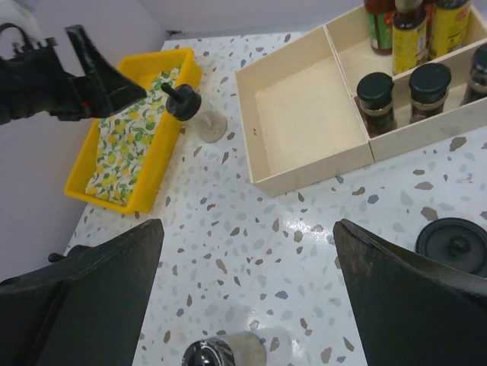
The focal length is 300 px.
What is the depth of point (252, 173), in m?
0.44
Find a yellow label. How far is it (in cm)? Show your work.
Position in the image: (450, 22)
Edge pixels: (433, 27), (465, 32)
Apparent size = √((465 − 433)² + (32 − 27)²) = 32 px
True size ≈ 4.0 cm
Depth = focal length × true size ÷ apparent size = 300 × 4.0 ÷ 32 = 37.5 cm
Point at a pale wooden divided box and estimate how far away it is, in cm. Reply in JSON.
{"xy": [307, 136], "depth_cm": 49.8}
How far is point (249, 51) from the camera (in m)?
0.64
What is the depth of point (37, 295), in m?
0.06
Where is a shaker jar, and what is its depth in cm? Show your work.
Position in the image: (430, 80)
Edge pixels: (430, 63), (430, 116)
Apparent size = 116 − 63 = 53 px
True size ≈ 6.2 cm
Depth = focal length × true size ÷ apparent size = 300 × 6.2 ÷ 53 = 35.1 cm
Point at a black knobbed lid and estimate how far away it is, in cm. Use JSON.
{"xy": [453, 242], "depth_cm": 23.9}
